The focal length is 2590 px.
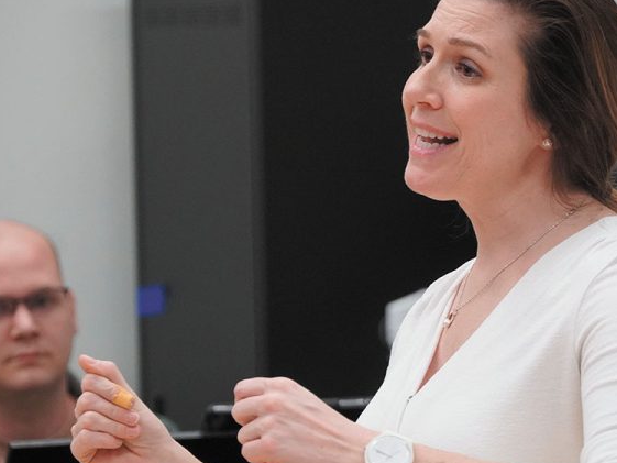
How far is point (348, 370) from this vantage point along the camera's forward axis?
23.1 feet

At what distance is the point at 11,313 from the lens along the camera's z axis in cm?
511

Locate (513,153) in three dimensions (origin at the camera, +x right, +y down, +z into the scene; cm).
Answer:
(21, -8, 272)

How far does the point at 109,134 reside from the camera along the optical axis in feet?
25.1

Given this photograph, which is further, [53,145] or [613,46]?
[53,145]

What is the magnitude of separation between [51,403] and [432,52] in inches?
93.5

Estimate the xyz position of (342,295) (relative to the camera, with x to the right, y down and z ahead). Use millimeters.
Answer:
(93, 173, 7034)

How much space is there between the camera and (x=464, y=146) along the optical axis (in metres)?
2.71

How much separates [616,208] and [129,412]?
0.56 m

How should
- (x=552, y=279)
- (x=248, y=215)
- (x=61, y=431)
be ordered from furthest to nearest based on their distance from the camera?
(x=248, y=215)
(x=61, y=431)
(x=552, y=279)

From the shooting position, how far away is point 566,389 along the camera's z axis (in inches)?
93.6

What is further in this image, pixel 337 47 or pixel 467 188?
pixel 337 47

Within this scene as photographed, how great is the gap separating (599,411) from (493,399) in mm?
272

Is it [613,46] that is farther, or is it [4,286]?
[4,286]

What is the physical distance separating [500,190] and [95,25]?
495 centimetres

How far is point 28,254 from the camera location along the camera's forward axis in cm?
520

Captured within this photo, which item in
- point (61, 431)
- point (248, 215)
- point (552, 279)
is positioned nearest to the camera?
point (552, 279)

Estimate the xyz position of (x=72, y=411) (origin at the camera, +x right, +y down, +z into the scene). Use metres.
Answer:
(-0.47, 0.36, 5.15)

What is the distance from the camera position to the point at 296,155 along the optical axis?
6.98 meters

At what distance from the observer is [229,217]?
6.99 metres

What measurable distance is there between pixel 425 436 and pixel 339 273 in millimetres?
4509

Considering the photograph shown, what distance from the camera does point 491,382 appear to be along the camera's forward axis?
2.48 meters

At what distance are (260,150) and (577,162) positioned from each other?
13.9 ft
